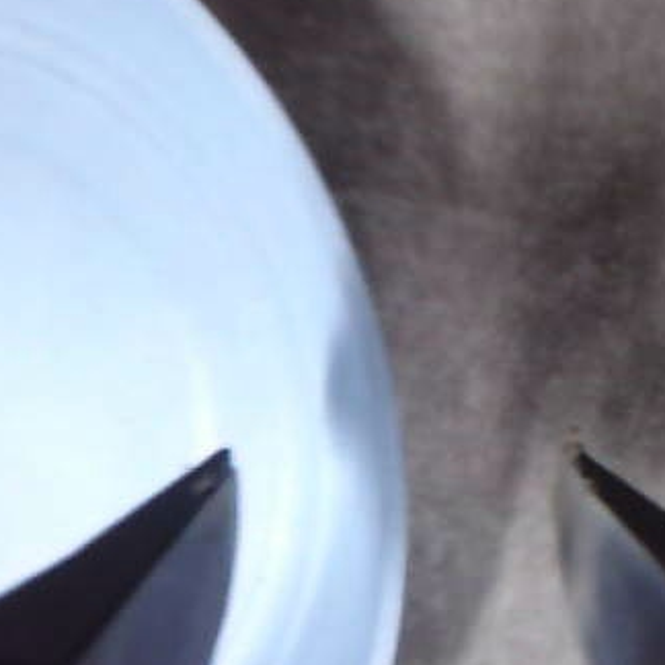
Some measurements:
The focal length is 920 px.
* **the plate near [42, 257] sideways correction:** Left 63 mm
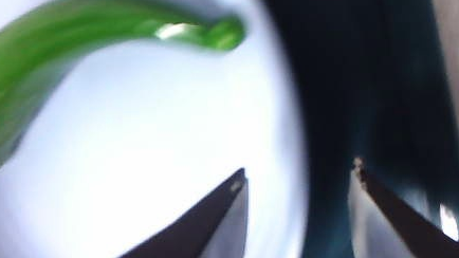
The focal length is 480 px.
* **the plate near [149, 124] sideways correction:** Left 58 mm
